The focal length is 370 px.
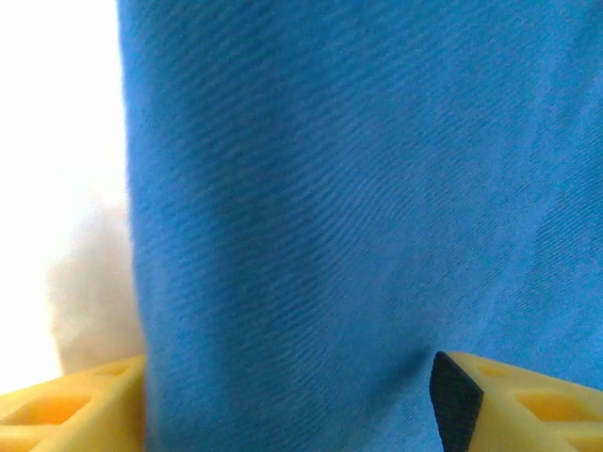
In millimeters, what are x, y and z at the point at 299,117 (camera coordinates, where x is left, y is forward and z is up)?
(0, 67, 21)

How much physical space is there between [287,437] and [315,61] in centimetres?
8.3

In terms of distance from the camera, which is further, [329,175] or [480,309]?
[480,309]

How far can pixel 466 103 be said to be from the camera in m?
0.09

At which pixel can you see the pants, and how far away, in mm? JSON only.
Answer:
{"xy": [358, 187], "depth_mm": 77}

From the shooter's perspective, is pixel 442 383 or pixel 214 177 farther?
pixel 442 383

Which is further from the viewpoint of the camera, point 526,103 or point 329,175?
point 526,103

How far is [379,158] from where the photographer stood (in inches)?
3.10

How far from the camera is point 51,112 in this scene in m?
0.07

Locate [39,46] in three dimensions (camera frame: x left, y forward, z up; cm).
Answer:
(4.9, 6.9, 3.5)

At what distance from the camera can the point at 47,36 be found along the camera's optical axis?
69mm

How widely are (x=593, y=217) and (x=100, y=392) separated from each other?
0.480 feet

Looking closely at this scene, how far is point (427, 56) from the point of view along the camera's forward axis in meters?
0.08

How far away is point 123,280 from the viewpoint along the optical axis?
0.283ft

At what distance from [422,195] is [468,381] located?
42mm

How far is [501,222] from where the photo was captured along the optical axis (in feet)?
0.34

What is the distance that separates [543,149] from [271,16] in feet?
0.28

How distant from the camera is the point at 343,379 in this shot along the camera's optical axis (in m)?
0.09
